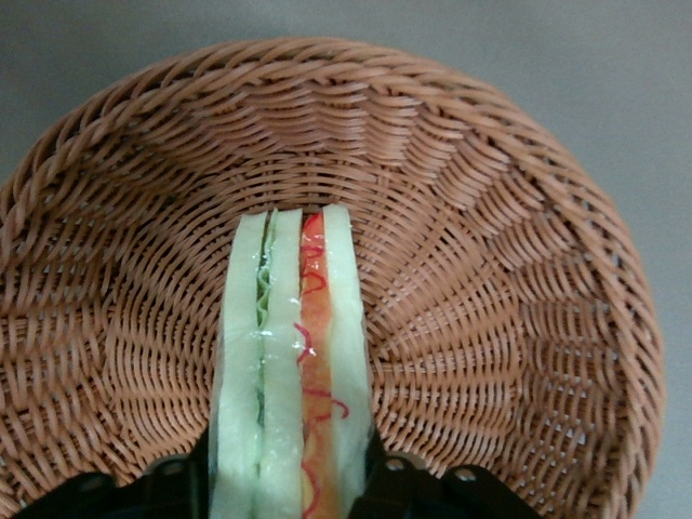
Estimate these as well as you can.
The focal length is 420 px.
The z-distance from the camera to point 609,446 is 18.0 cm.
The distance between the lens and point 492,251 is 20.5 cm.
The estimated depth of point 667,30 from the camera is 19.8 cm.
